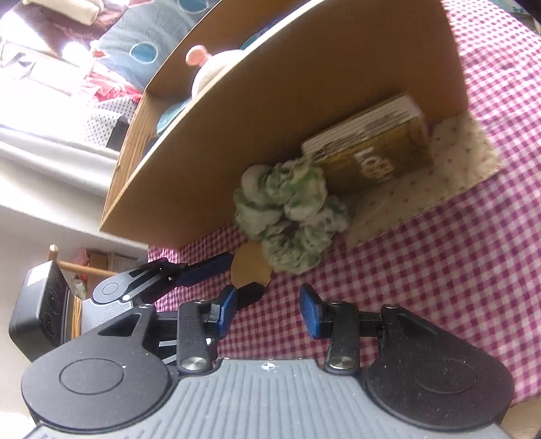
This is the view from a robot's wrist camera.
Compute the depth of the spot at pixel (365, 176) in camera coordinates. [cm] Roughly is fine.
14
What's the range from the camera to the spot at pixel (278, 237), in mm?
162
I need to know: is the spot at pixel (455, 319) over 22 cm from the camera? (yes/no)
no
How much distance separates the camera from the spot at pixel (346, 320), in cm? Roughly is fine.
9
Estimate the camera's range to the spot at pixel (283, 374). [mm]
58
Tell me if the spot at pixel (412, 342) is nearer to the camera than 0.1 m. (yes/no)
yes
